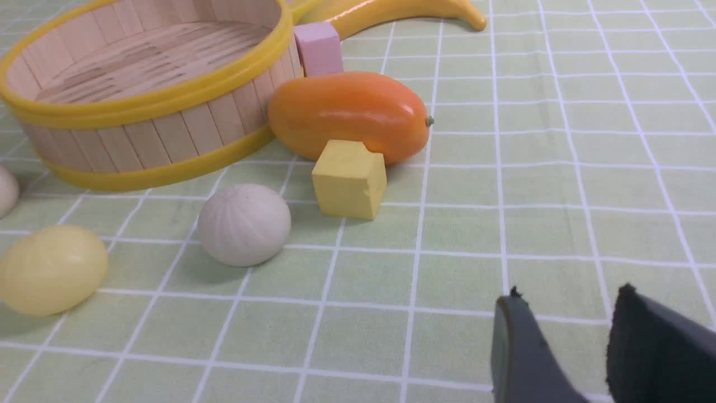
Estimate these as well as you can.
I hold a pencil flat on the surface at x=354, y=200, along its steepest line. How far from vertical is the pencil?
About 1°
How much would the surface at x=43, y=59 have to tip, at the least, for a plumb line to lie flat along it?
About 8°
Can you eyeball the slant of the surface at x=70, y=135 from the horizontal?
About 89°
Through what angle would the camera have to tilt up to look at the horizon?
About 42°
